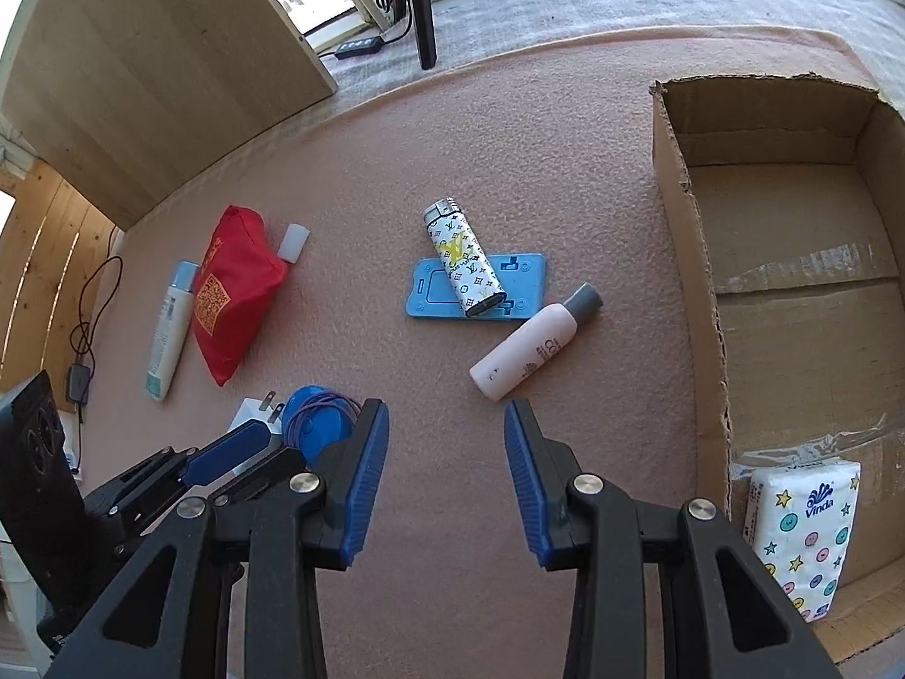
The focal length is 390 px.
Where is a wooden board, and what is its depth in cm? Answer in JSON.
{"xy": [197, 34], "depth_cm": 26.9}
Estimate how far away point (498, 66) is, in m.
0.270
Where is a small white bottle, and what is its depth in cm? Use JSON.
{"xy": [553, 325], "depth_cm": 17.4}
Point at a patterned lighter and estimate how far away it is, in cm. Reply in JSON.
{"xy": [472, 278], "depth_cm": 19.7}
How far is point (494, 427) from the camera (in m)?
0.187
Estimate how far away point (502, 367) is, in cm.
17.5
